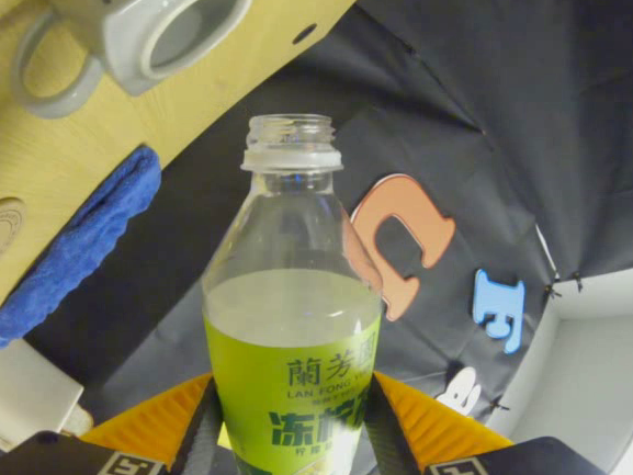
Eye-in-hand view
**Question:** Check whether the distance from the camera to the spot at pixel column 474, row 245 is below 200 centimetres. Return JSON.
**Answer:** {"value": true}

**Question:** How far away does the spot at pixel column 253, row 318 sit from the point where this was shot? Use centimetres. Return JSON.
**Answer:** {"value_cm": 9.6}

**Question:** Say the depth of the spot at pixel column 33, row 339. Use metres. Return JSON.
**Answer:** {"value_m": 0.519}

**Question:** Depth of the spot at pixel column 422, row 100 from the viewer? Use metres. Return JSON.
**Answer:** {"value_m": 0.706}

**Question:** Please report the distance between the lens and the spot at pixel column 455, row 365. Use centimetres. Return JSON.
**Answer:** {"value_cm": 86.7}

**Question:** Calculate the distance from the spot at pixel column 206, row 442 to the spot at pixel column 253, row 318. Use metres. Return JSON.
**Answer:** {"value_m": 0.054}

